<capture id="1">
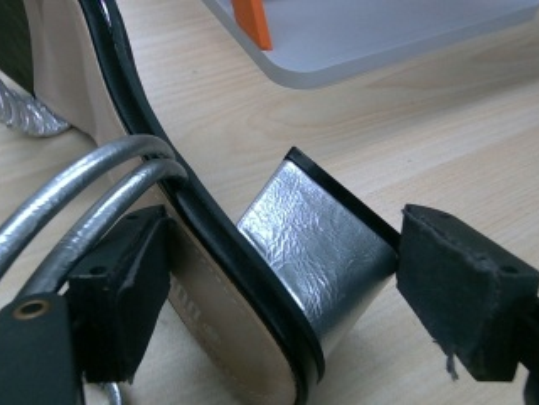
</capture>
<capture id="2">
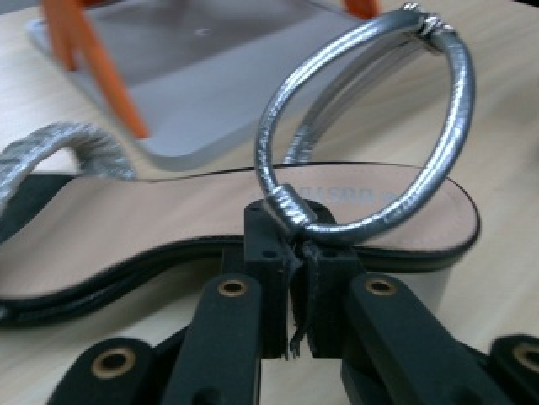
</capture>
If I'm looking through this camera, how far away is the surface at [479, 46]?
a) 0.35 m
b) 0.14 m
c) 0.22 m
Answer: a
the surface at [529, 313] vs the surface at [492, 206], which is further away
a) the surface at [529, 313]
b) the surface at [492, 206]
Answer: b
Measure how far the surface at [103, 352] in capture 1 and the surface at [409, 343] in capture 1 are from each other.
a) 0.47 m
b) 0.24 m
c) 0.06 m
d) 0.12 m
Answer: d
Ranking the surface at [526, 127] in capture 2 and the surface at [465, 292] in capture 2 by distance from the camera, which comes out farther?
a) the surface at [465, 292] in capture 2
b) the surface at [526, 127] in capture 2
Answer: b
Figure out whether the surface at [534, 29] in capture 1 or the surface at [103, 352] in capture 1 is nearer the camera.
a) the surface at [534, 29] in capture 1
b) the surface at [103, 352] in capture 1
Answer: b
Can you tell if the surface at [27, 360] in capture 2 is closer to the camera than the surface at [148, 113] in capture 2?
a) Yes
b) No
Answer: a
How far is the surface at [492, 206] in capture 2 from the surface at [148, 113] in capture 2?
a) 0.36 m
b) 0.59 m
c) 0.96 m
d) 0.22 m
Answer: d
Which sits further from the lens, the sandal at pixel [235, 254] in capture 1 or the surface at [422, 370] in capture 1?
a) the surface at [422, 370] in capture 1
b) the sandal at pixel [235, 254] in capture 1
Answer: a
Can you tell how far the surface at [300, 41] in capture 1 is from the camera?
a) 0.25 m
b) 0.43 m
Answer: a
